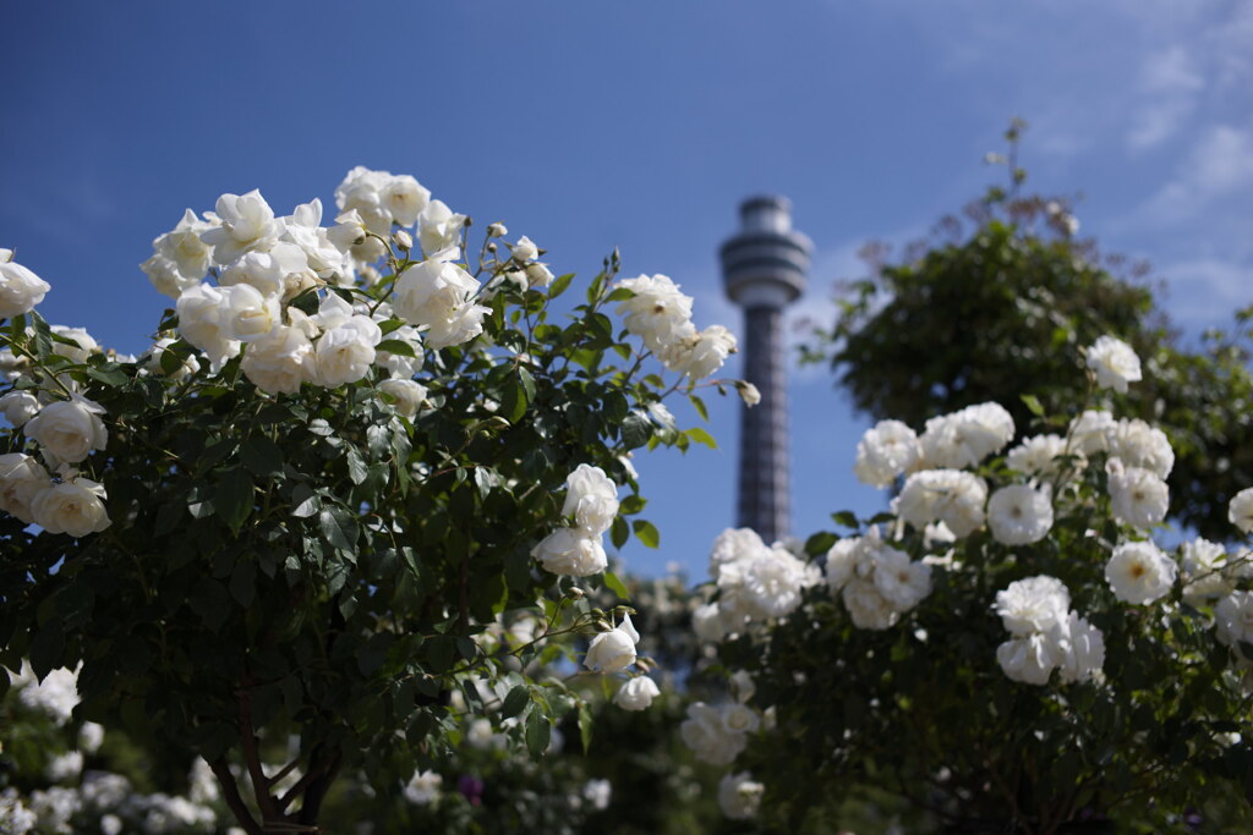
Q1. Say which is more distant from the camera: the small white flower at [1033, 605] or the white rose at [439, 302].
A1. The small white flower is further away.

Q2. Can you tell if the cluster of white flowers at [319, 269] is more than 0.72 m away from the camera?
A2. yes

